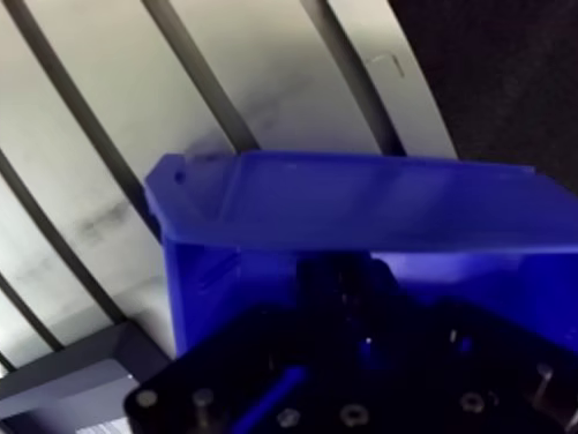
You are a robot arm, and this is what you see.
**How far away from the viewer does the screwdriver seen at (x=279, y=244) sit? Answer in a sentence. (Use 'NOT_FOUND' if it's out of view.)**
NOT_FOUND

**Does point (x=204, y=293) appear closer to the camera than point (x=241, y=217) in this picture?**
no

